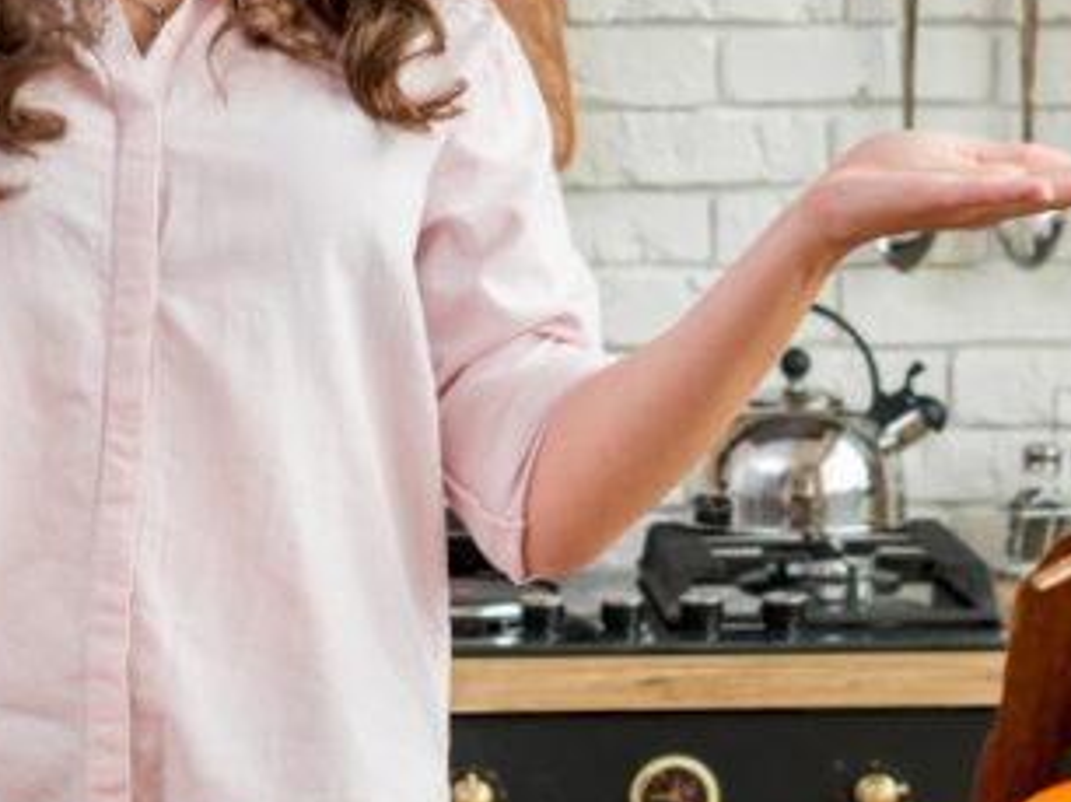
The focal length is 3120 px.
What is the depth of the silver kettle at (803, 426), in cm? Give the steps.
Edges: (835, 307), (702, 523)
Physical size ≈ 25.1 cm
Size in pixels = √((835 - 702)² + (523 - 307)²) = 254 px
Depth = focal length · physical size / size in pixels = 3120 · 25.1 / 254 = 308.3 cm
